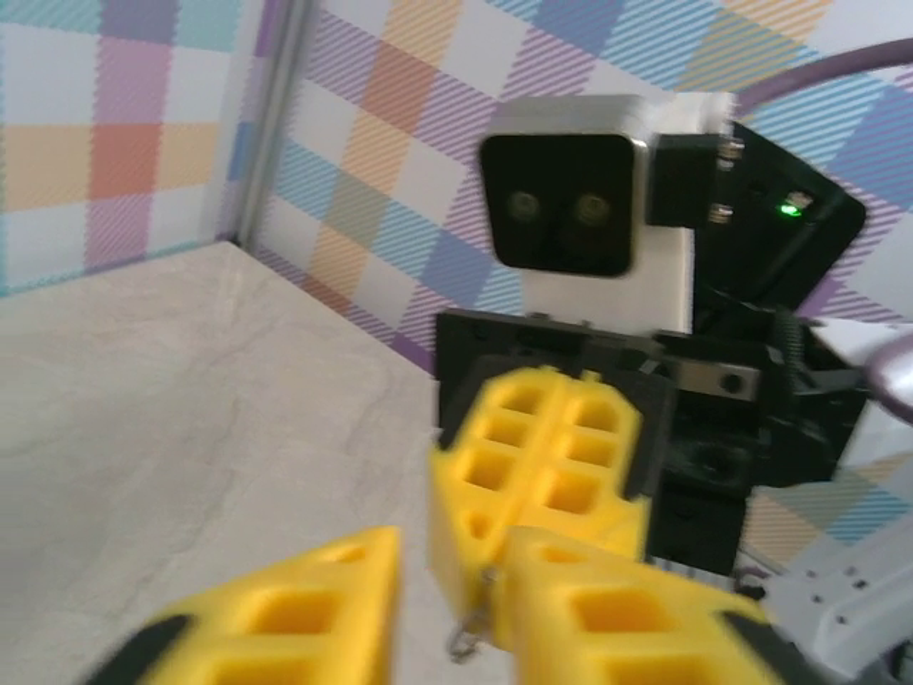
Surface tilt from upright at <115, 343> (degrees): 90°
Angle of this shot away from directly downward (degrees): 61°
